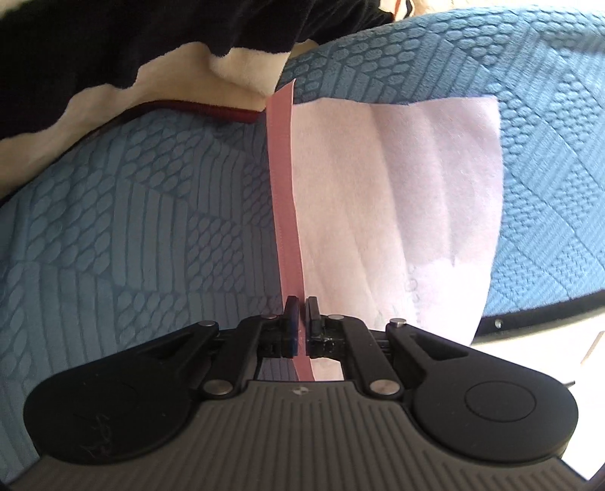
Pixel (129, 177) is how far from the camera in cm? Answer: 19.2
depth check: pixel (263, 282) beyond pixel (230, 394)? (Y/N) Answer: Y
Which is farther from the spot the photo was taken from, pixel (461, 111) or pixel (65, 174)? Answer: pixel (461, 111)
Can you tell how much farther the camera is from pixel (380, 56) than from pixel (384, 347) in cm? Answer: 13.9
